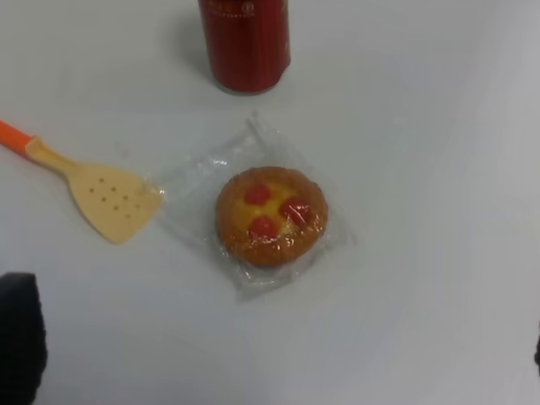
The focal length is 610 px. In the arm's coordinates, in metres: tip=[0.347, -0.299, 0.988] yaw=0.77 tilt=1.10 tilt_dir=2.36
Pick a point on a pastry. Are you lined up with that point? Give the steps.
Pastry: pixel (271, 215)
Going straight down, the gripper lands: below the image
Offset right in the image ≈ -0.010 m
Offset up in the image ≈ 0.171 m
Image right, in the arm's axes = (cos(yaw), sin(yaw)) = (cos(0.77), sin(0.77)) = (0.718, 0.696)
Image up, in the arm's axes = (-sin(yaw), cos(yaw)) = (-0.696, 0.718)
Move = offset right × image right + offset up × image up = -0.010 × (0.718, 0.696) + 0.171 × (-0.696, 0.718) = (-0.126, 0.116) m
Target = tip + move = (0.347, -0.299) + (-0.126, 0.116) = (0.221, -0.183) m
Distance to move = √((-0.126)² + 0.116²) = 0.171 m
Lined up (within 0.02 m)? 0.171 ≥ 0.02, so no
